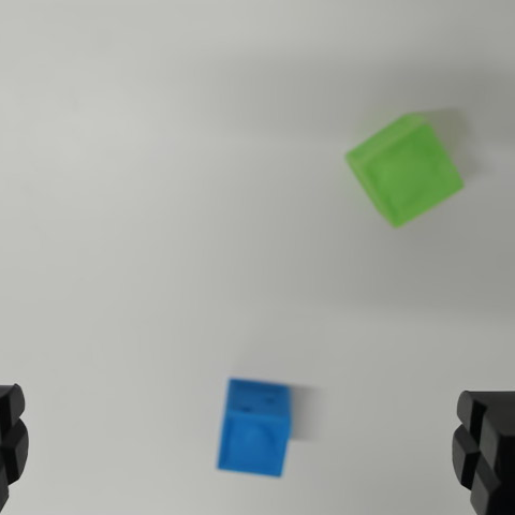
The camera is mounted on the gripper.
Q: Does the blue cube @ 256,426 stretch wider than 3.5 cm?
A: yes
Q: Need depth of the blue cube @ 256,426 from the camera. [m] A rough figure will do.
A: 0.44
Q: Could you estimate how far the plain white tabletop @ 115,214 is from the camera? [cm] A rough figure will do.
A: 44
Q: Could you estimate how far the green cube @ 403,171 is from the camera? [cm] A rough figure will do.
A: 37
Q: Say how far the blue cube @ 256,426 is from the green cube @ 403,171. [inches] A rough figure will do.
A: 9
